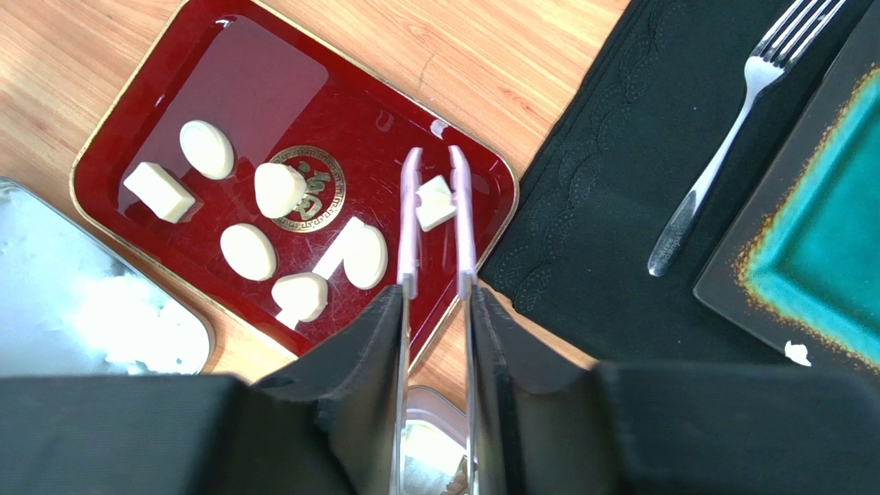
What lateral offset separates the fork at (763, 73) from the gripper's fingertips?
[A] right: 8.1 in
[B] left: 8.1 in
[A] right: 8.1 in
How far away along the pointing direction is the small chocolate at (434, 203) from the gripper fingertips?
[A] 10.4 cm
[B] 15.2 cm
[A] 10.4 cm
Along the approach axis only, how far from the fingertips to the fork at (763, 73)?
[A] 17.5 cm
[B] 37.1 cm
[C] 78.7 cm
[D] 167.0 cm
[A] 17.5 cm
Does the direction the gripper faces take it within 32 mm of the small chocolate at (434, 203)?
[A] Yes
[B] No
[B] No
